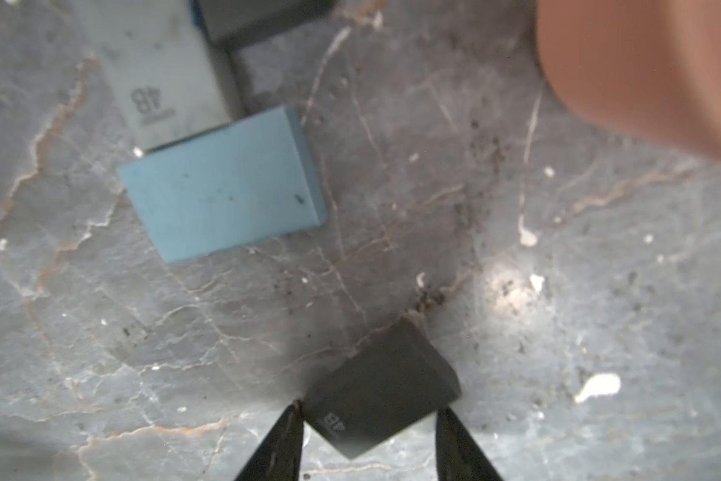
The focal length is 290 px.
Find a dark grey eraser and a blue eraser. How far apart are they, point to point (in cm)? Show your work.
Dark grey eraser: at (397, 382), depth ≈ 8.3 cm
Blue eraser: at (227, 188), depth ≈ 6.8 cm
Difference in the image plane ≈ 6.4 cm
Depth difference = 8.3 − 6.8 = 1.5 cm
Straight-line distance = √(difference in the image plane² + depth difference²) = √(6.4² + 1.5²) = 6.6 cm
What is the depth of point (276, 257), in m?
0.083
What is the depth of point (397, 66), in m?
0.064
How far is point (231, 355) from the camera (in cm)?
9.8
